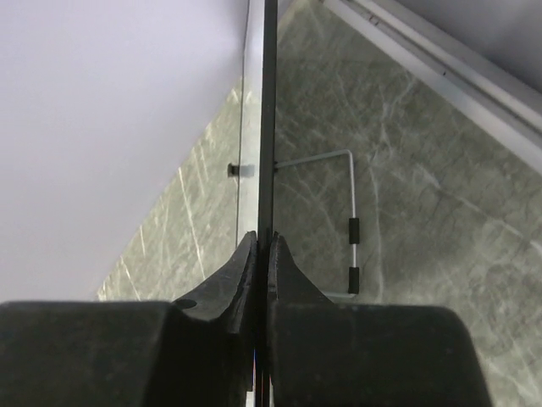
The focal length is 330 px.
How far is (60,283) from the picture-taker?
25.18 inches

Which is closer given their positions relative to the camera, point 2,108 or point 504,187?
point 504,187

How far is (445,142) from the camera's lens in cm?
29.6

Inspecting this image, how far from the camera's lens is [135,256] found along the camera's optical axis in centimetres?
62.0

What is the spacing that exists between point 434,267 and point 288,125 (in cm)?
23.4

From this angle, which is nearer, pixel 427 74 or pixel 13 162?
pixel 427 74

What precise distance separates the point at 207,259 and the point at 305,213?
0.18m

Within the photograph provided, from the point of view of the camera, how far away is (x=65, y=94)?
38.8cm

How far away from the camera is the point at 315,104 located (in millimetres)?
394

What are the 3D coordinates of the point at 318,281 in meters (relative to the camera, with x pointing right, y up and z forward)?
(0.045, -0.087, 0.364)

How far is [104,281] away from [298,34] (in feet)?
1.99

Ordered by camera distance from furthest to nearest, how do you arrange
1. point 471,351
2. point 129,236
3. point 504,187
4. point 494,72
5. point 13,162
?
point 129,236, point 13,162, point 494,72, point 504,187, point 471,351

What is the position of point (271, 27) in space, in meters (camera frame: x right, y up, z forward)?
(-0.003, 0.071, 0.134)

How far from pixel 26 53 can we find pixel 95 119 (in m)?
0.10

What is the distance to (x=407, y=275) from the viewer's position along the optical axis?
0.30 meters

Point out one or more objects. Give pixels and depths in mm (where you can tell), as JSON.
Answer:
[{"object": "whiteboard", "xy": [268, 110], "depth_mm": 131}, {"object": "wire stand", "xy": [354, 229]}]

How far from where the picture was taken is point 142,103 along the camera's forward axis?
445 millimetres

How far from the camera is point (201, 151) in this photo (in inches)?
20.64
